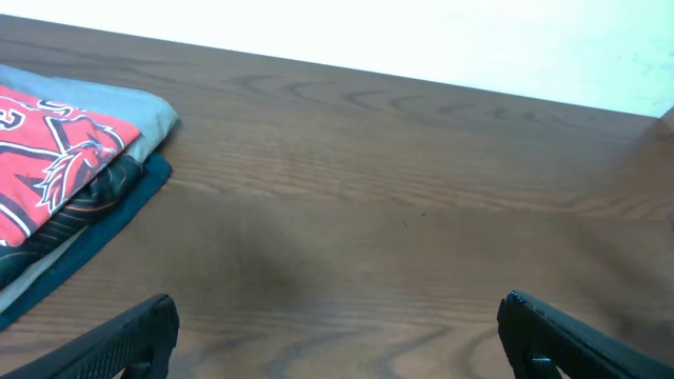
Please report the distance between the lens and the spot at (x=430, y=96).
27.9 inches

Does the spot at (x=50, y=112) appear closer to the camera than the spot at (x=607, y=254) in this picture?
Yes

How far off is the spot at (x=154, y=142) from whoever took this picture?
16.8 inches

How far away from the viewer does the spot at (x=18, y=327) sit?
12.2 inches

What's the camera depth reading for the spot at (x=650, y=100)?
33.4 inches

